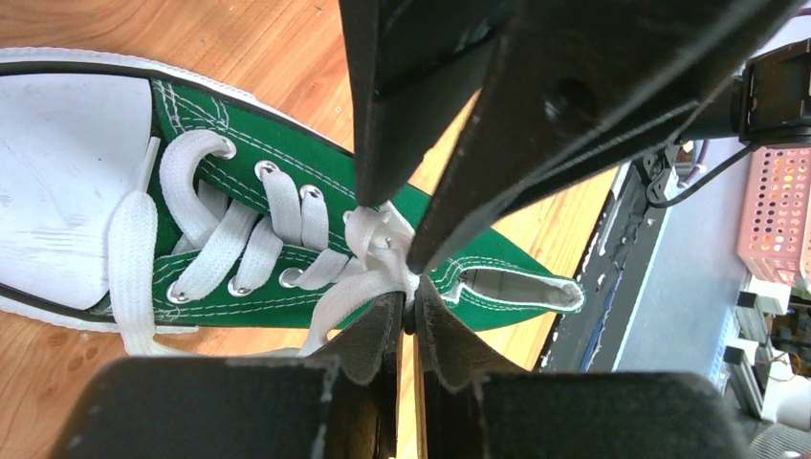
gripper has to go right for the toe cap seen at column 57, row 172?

Nope

